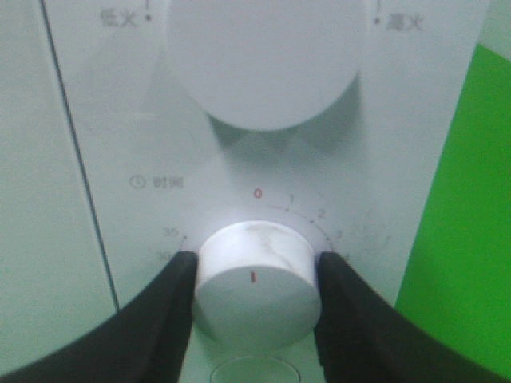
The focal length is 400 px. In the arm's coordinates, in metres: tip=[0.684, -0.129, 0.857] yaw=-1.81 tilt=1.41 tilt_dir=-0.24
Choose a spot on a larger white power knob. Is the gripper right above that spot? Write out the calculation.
Larger white power knob: pixel (264, 56)
Where the gripper would land: (256, 279)
Offset right in the image ≈ 0.003 m
Offset up in the image ≈ -0.015 m (measured parallel to the ground, though from here the point appears above the landing spot)
Image right, in the arm's axes = (cos(yaw), sin(yaw)) = (cos(-1.81), sin(-1.81)) = (-0.237, -0.972)
Image up, in the arm's axes = (-sin(yaw), cos(yaw)) = (0.972, -0.237)
Move = offset right × image right + offset up × image up = 0.003 × (-0.237, -0.972) + (-0.015) × (0.972, -0.237) = (-0.015, 0.001) m
Target = tip + move = (0.684, -0.129) + (-0.015, 0.001) = (0.669, -0.128) m
Distance to move = √((-0.015)² + 0.001²) = 0.015 m
Lined up (within 0.02 m)? 0.015 < 0.02, so yes
